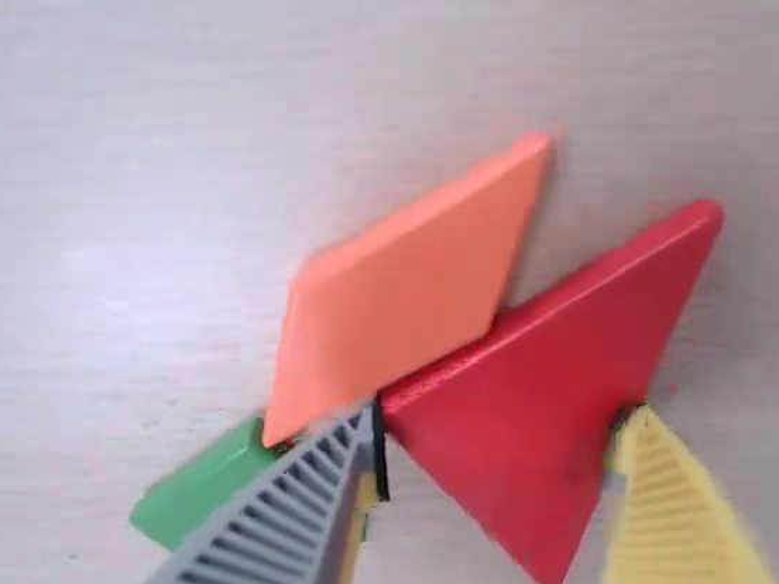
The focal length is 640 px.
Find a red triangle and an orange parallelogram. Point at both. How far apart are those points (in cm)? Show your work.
Red triangle: at (544, 409), depth ≈ 11.7 cm
Orange parallelogram: at (404, 305), depth ≈ 10.7 cm
Gap across the image ≈ 3.1 cm
Depth gap = 11.7 - 10.7 = 1.0 cm
Total distance = √(gap across the image² + depth gap²) = √(3.1² + 1.0²) = 3.3 cm
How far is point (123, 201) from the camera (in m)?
0.10
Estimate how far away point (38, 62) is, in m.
0.09
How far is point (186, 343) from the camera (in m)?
0.12
